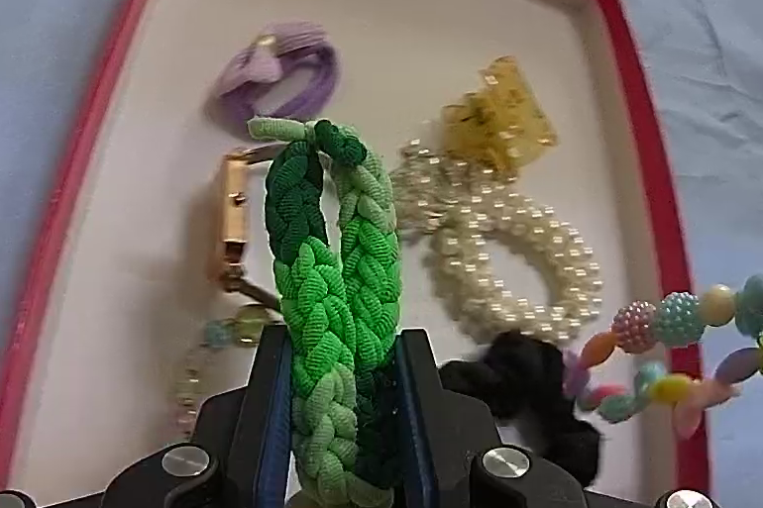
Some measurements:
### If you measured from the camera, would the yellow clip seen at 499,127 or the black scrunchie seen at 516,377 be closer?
The black scrunchie.

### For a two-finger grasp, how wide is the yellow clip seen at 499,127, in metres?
About 0.038 m.

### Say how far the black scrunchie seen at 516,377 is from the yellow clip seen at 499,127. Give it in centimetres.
About 9.0 cm.

